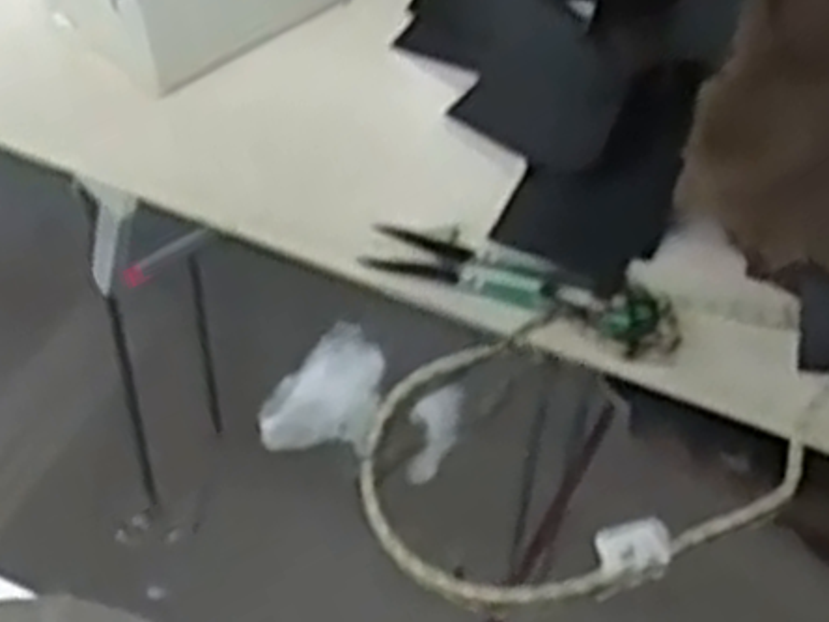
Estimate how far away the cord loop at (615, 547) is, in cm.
44.6
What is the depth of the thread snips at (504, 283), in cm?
51.6
